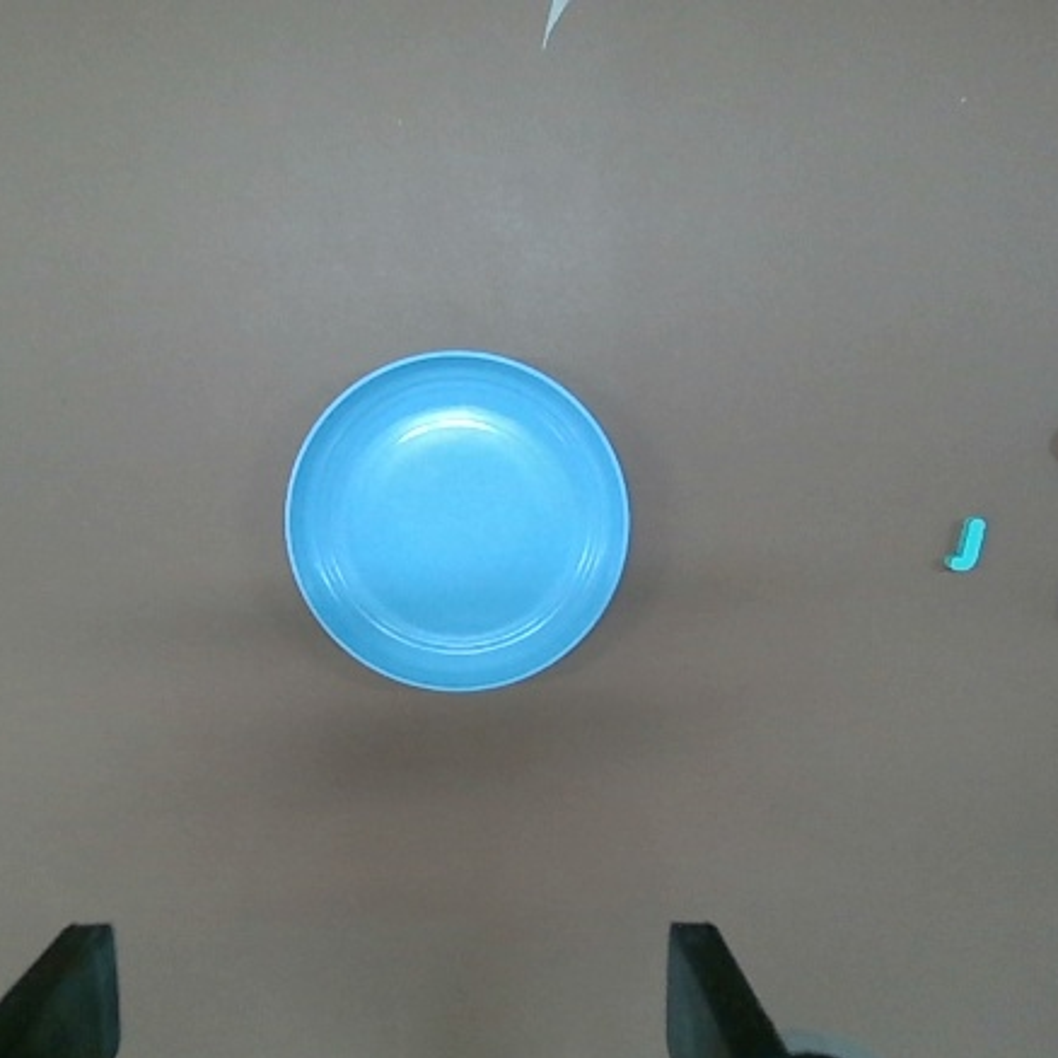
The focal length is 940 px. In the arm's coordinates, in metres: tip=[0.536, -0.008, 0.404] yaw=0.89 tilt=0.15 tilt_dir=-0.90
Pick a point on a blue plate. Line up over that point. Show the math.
Blue plate: at (455, 501)
Going straight down, the gripper lands at: (459, 533)
Gap right in the image: about -0.002 m
Gap up in the image: about 0.019 m
Image right, in the arm's axes = (cos(yaw), sin(yaw)) = (cos(0.89), sin(0.89)) = (0.629, 0.777)
Image up, in the arm's axes = (-sin(yaw), cos(yaw)) = (-0.777, 0.629)
Move = gap right * image right + gap up * image up = -0.002 * (0.629, 0.777) + 0.019 * (-0.777, 0.629) = (-0.016, 0.010) m
New position = tip + move = (0.536, -0.008) + (-0.016, 0.010) = (0.520, 0.002) m
Distance to move = sqrt((-0.016)^2 + 0.010^2) = 0.019 m
Lined up before the move (within 0.02 m)? 0.019 < 0.02, so yes
